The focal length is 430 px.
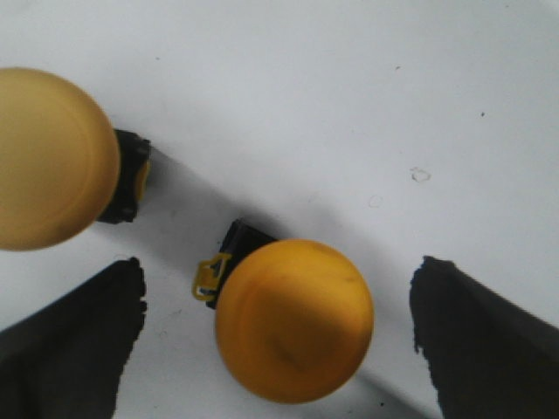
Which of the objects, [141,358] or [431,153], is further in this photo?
[431,153]

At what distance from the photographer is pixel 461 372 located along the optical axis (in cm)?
9.9

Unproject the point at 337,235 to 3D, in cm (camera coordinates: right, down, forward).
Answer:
(2.4, 1.9, 18.1)

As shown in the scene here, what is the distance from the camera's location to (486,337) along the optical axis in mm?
90

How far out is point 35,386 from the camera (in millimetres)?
75

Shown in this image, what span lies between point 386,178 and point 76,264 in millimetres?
129

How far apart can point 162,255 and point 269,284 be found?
8.0 cm

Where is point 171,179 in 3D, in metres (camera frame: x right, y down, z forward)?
(-0.043, -0.004, 0.168)

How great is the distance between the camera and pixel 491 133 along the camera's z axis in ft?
0.639

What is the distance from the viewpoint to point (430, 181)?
0.619ft

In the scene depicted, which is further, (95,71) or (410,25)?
(410,25)

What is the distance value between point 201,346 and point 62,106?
113 millimetres

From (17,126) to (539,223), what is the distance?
207 mm

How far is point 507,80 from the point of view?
7.73 inches

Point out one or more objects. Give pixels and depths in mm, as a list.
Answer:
- yellow button (295, 319): 100 mm

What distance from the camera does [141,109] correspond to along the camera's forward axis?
0.545 feet

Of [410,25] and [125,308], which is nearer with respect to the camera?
[125,308]

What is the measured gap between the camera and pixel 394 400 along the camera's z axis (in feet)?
0.607
